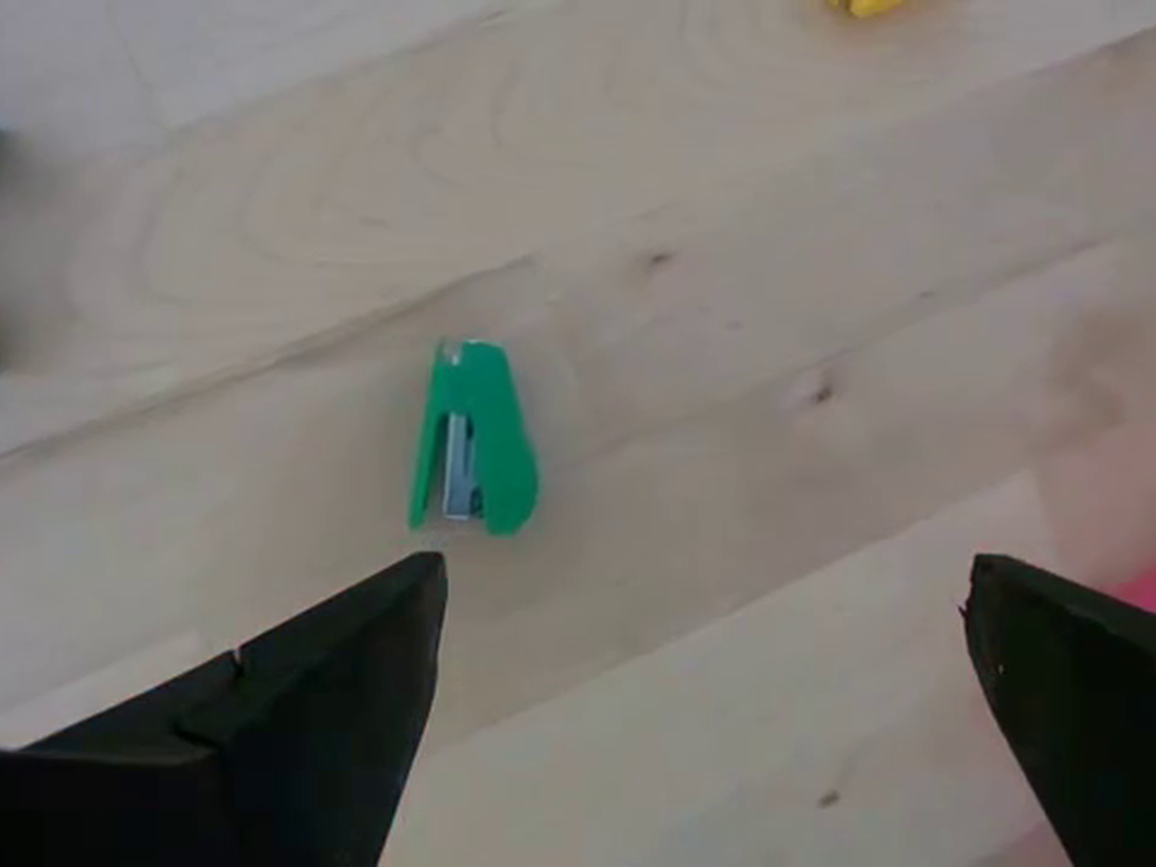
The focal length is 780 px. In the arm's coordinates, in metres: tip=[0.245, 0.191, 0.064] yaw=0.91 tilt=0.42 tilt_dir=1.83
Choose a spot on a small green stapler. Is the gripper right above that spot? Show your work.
Small green stapler: at (473, 439)
Spot straight below the gripper: (596, 522)
Offset right in the image ~ -0.028 m
Offset up in the image ~ 0.019 m
Image right, in the arm's axes = (cos(yaw), sin(yaw)) = (cos(0.91), sin(0.91)) = (0.614, 0.790)
Image up, in the arm's axes = (-sin(yaw), cos(yaw)) = (-0.790, 0.614)
Move = offset right * image right + offset up * image up = -0.028 * (0.614, 0.790) + 0.019 * (-0.790, 0.614) = (-0.032, -0.010) m
Goal = tip + move = (0.245, 0.191) + (-0.032, -0.010) = (0.213, 0.181) m
Length of the move = sqrt((-0.032)**2 + (-0.010)**2) = 0.034 m
Lined up (within 0.02 m)? 0.034 >= 0.02, so no
